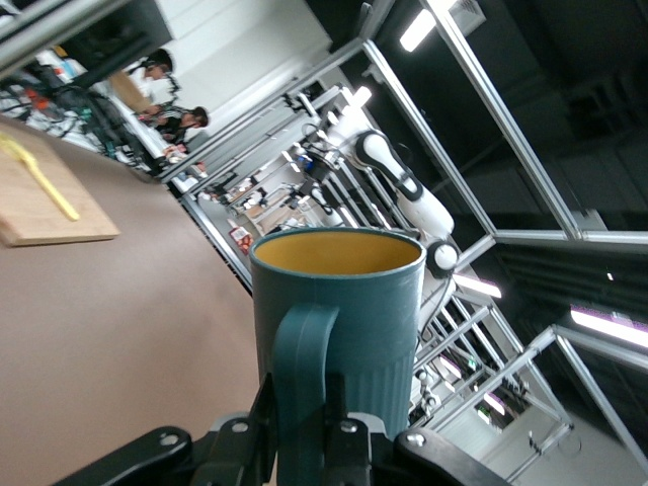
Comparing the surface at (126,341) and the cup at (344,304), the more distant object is the surface at (126,341).
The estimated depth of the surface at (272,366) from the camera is 12.5 centimeters.
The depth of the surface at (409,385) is 17.4 centimeters.
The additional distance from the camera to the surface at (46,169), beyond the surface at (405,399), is 51.2 centimeters.
